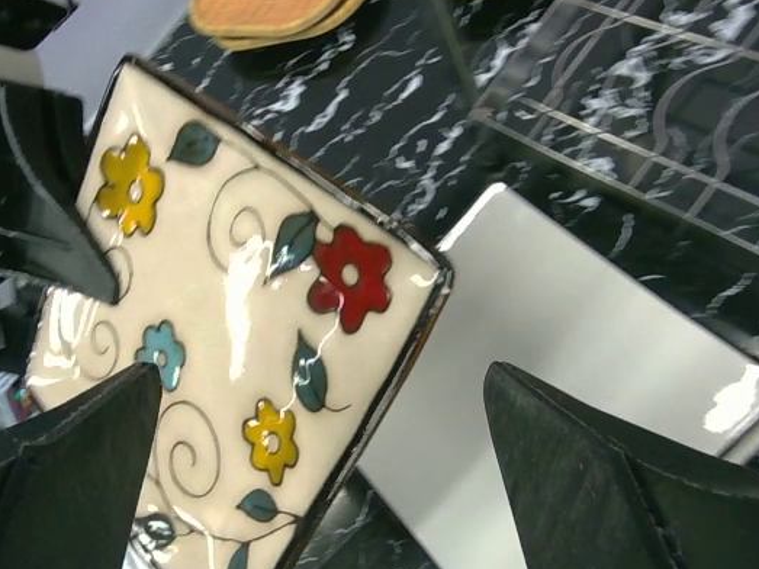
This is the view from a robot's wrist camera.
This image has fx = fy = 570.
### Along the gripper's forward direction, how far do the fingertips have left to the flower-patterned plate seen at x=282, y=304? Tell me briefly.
Looks like 6.5 centimetres.

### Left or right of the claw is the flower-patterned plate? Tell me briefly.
Looks like left.

